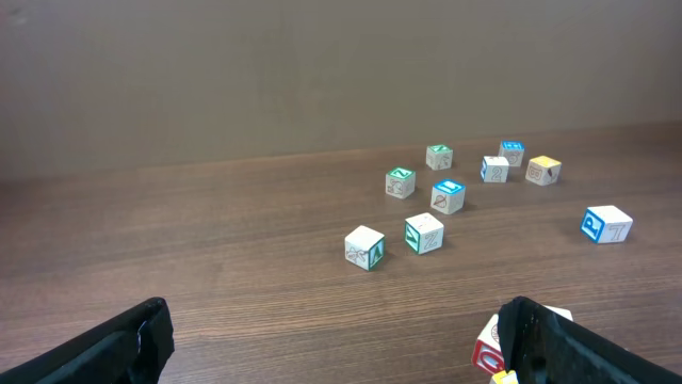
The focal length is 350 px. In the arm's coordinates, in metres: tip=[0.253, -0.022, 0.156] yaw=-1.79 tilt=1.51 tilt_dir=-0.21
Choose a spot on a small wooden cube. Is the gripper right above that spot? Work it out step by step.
Small wooden cube: at (401, 177)
Where the gripper would land: below the image
Error right in the image ≈ 0.072 m
Error up in the image ≈ 0.345 m
Image right, in the arm's axes = (cos(yaw), sin(yaw)) = (cos(-1.79), sin(-1.79)) = (-0.217, -0.976)
Image up, in the arm's axes = (-sin(yaw), cos(yaw)) = (0.976, -0.217)
Move = error right * image right + error up * image up = 0.072 * (-0.217, -0.976) + 0.345 * (0.976, -0.217) = (0.321, -0.145) m
Target = tip + move = (0.253, -0.022) + (0.321, -0.145) = (0.574, -0.167) m
Length of the move = sqrt(0.321^2 + (-0.145)^2) = 0.352 m
Lined up (within 0.02 m)? 0.352 >= 0.02, so no
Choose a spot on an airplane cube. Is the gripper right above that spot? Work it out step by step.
Airplane cube: at (422, 224)
Where the gripper would land: below the image
Error right in the image ≈ 0.078 m
Error up in the image ≈ 0.235 m
Image right, in the arm's axes = (cos(yaw), sin(yaw)) = (cos(-1.79), sin(-1.79)) = (-0.217, -0.976)
Image up, in the arm's axes = (-sin(yaw), cos(yaw)) = (0.976, -0.217)
Move = error right * image right + error up * image up = 0.078 * (-0.217, -0.976) + 0.235 * (0.976, -0.217) = (0.212, -0.127) m
Target = tip + move = (0.253, -0.022) + (0.212, -0.127) = (0.465, -0.149) m
Length of the move = sqrt(0.212^2 + (-0.127)^2) = 0.247 m
Lined up (within 0.02 m)? 0.247 >= 0.02, so no
